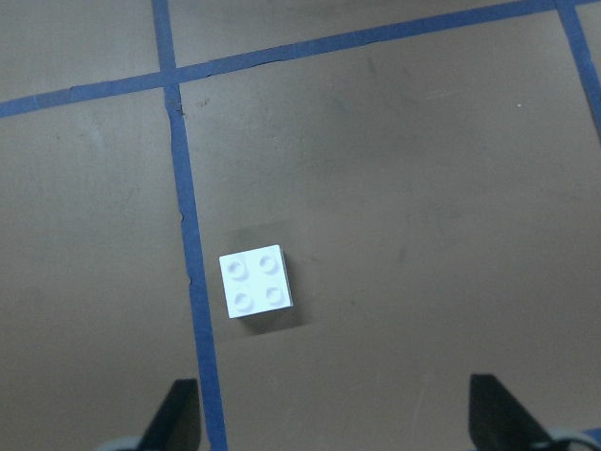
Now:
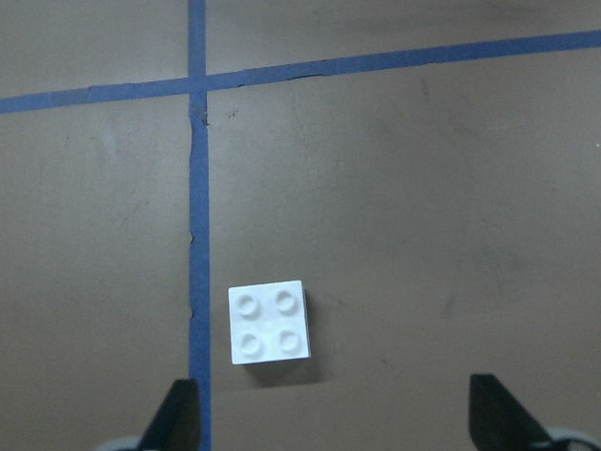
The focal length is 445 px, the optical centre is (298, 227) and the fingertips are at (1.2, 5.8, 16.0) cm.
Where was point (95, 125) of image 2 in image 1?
[81, 123]
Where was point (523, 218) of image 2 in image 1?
[459, 174]
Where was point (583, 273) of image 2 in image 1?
[509, 216]
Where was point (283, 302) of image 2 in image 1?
[266, 264]
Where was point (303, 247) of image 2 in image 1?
[278, 216]
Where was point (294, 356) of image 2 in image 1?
[280, 306]
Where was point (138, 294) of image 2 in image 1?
[142, 269]
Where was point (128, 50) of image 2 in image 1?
[102, 49]
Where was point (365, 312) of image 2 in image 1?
[334, 265]
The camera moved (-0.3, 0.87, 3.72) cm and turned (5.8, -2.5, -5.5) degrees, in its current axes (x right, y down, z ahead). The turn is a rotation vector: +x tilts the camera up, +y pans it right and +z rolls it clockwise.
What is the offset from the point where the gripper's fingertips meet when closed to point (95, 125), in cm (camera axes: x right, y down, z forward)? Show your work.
Match in image 1: (81, 123)
Lens distortion: small
Without the rotation = (81, 123) rotated by (-5.8, 2.5, 5.5) degrees = (117, 153)
Parallax in y = 153 - 125 = 28 px
Pixels from centre = 153 - 227 = -74 px
Depth = (focal length * move down - pixels from centre * move ahead) / parallax = (445 * 0.87 - (-74) * 3.72) / 28 = (387.15 - (-275.28)) / 28 = 662.43 / 28 = 23.7 cm
Right of the camera = (x - centre x) * depth / focal length = (95 - 298) * 23.7 / 445 = -10.8 cm
Down from the camera = (y - centre y) * depth / focal length = (125 - 227) * 23.7 / 445 = -5.4 cm
From the fingertips = (right, down, depth) - fingertips = (-10.8, -5.4, 23.7) - (1.2, 5.8, 16.0) = (-12.0, -11.2, 7.7) cm
Is that point where the fingertips would close? no
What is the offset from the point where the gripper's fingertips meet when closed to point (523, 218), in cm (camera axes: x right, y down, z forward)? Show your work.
Match in image 1: (459, 174)
Lens distortion: small
Without the rotation = (459, 174) rotated by (-5.8, 2.5, 5.5) degrees = (483, 235)
Parallax in x = 483 - 523 = -40 px
Pixels from centre = 483 - 298 = 185 px
Depth = (focal length * move right - pixels from centre * move ahead) / parallax = (445 * (-0.3) - 185 * 3.72) / (-40) = (-133.5 - 688.2) / (-40) = -821.7 / (-40) = 20.5 cm
Right of the camera = (x - centre x) * depth / focal length = (523 - 298) * 20.5 / 445 = 10.4 cm
Down from the camera = (y - centre y) * depth / focal length = (218 - 227) * 20.5 / 445 = -0.4 cm
From the fingertips = (right, down, depth) - fingertips = (10.4, -0.4, 20.5) - (1.2, 5.8, 16.0) = (9.2, -6.2, 4.5) cm
Is that point where the fingertips would close? no
